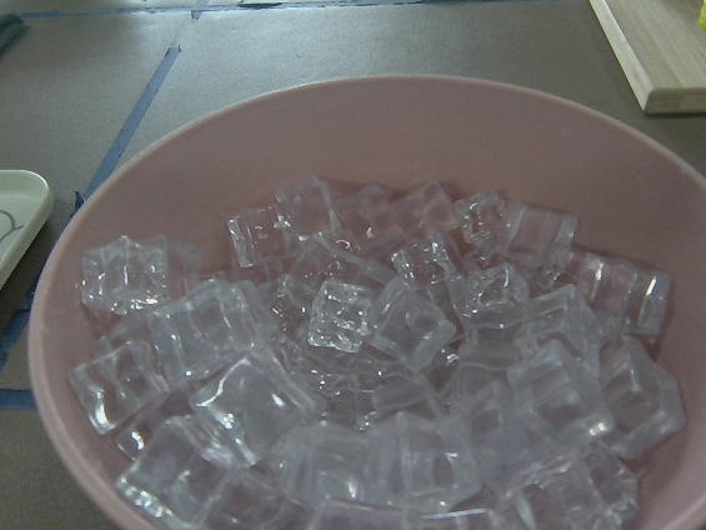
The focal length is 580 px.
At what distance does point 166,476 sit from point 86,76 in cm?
40.4

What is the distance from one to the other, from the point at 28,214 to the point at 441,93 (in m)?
0.255

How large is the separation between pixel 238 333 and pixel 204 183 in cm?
6.4

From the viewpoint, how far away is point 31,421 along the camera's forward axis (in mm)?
253

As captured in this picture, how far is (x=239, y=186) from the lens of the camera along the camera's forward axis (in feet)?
0.767

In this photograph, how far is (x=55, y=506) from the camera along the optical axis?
8.88 inches

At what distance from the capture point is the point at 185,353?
0.612 ft

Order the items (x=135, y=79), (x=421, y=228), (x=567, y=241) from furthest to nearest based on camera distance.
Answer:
1. (x=135, y=79)
2. (x=421, y=228)
3. (x=567, y=241)

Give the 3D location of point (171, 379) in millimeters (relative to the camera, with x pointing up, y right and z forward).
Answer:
(-36, -56, 181)

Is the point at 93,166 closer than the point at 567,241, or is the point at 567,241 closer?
the point at 567,241

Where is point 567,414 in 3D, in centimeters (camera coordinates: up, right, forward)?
(-4.1, 5.8, 15.6)

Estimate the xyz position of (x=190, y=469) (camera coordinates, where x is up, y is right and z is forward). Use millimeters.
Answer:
(-53, -42, 150)

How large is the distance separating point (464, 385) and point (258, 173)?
0.387 feet

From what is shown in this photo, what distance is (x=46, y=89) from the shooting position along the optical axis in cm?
45.4

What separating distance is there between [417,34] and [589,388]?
0.377m

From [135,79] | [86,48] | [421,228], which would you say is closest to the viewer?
[421,228]

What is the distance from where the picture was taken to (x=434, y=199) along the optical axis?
0.239 meters

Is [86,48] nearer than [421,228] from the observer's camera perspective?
No

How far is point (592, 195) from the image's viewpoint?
0.215 meters

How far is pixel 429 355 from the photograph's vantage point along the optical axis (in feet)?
0.620

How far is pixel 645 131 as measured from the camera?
357 millimetres

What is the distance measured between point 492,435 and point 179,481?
0.277 ft
